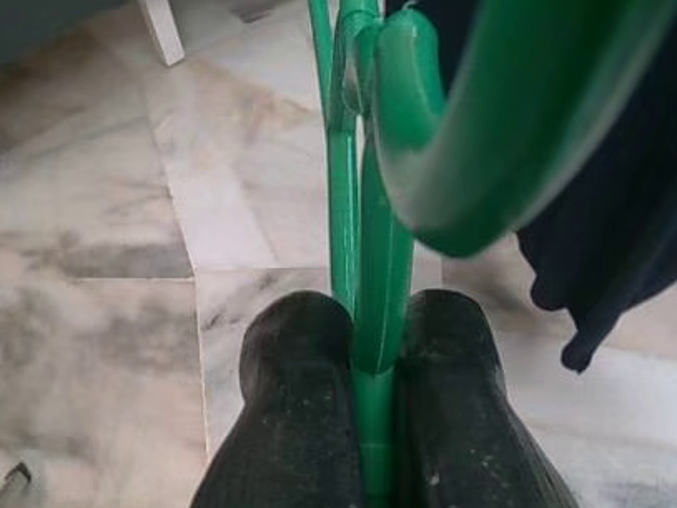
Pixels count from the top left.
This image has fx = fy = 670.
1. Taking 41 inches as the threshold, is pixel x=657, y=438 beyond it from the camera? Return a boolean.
False
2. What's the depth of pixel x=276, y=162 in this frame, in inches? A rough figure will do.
It's about 39 inches away.
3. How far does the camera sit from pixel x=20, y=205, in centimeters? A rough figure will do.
It's roughly 99 centimeters from the lens.
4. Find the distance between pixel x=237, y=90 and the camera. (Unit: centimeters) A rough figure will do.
Around 109 centimeters.
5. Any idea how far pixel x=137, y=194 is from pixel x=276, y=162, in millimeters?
It comes to 211 millimeters.
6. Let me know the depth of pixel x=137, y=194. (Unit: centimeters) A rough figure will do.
Pixel x=137, y=194 sits about 99 centimeters away.
